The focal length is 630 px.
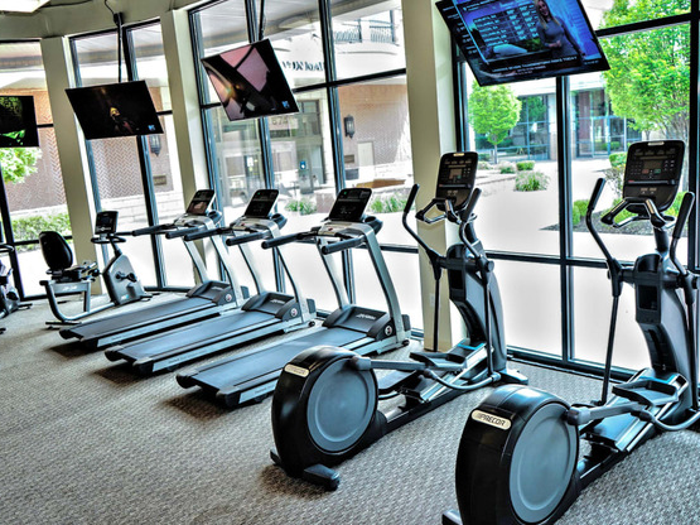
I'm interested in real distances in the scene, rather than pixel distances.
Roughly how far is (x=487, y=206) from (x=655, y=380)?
2155mm

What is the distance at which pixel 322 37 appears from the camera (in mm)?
6137

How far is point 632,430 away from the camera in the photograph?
11.5ft

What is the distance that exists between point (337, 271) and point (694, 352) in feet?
10.4

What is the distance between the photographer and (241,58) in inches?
241

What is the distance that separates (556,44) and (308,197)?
352 cm

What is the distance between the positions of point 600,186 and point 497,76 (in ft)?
4.84

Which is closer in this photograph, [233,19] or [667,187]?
[667,187]

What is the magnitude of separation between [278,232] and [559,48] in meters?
3.21

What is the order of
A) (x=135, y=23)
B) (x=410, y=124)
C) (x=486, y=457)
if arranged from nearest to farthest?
(x=486, y=457) < (x=410, y=124) < (x=135, y=23)

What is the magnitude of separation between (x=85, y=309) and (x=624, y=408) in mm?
6275

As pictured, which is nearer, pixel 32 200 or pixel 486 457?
pixel 486 457

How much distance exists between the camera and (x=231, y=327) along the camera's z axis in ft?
20.6

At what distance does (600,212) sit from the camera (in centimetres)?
471

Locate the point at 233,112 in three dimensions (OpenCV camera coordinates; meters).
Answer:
(-1.23, -1.58, 6.70)

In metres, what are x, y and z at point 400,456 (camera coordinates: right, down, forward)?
(0.30, 1.16, 3.79)

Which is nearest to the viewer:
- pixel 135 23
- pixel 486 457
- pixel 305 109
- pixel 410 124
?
pixel 486 457

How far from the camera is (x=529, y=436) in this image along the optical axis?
2795 millimetres

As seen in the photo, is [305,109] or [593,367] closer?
[593,367]

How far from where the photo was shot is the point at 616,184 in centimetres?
455

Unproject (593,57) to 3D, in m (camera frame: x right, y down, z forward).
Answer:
(1.51, -1.27, 3.94)

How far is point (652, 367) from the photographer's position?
3.78m

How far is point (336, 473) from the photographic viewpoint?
352 cm
